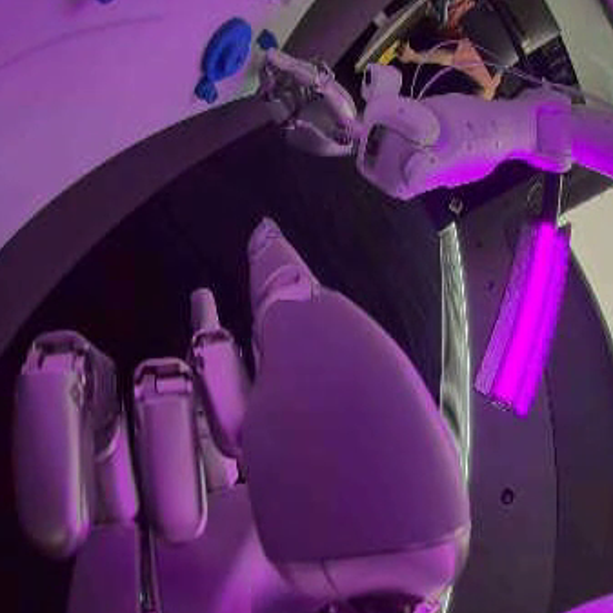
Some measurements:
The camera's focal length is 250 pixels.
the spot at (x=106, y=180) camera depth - 19.9 cm
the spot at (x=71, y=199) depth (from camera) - 15.9 cm
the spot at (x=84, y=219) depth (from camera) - 19.8 cm
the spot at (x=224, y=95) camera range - 28.9 cm
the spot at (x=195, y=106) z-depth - 24.5 cm
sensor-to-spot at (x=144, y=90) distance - 15.3 cm
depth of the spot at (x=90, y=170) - 15.4 cm
